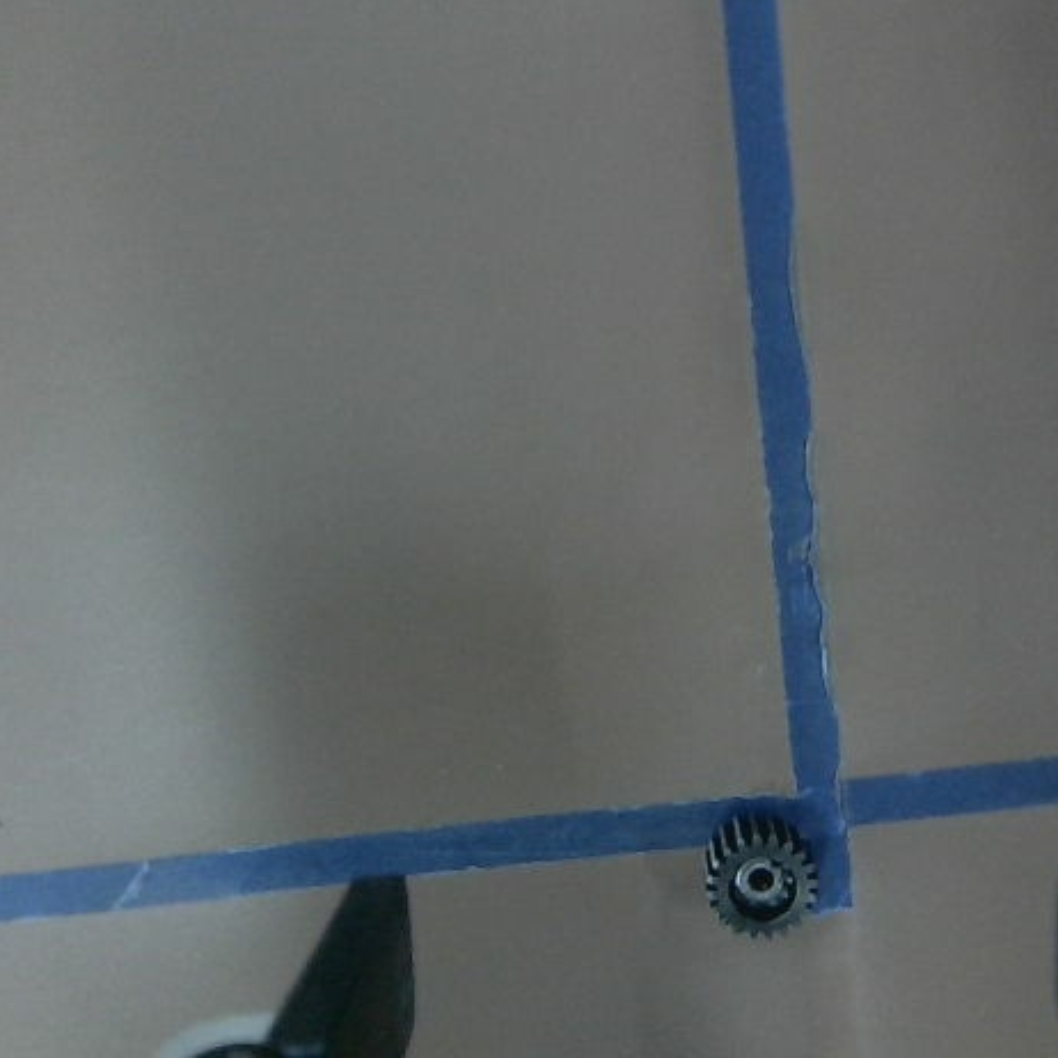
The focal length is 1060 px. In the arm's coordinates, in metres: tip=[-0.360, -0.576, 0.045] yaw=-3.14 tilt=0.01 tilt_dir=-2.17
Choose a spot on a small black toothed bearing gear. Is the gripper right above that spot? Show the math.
Small black toothed bearing gear: at (761, 864)
Going straight down, the gripper lands at: (705, 774)
Error right in the picture ≈ 0.010 m
Error up in the picture ≈ -0.015 m
Picture right, in the arm's axes = (cos(yaw), sin(yaw)) = (cos(-3.14), sin(-3.14)) = (-1.000, -0.002)
Picture up, in the arm's axes = (-sin(yaw), cos(yaw)) = (0.002, -1.000)
Move = error right * picture right + error up * picture up = 0.010 * (-1.000, -0.002) + (-0.015) * (0.002, -1.000) = (-0.010, 0.015) m
Target = tip + move = (-0.360, -0.576) + (-0.010, 0.015) = (-0.370, -0.561) m
Distance to move = sqrt((-0.010)^2 + 0.015^2) = 0.018 m
Lined up (within 0.02 m)? 0.018 < 0.02, so yes
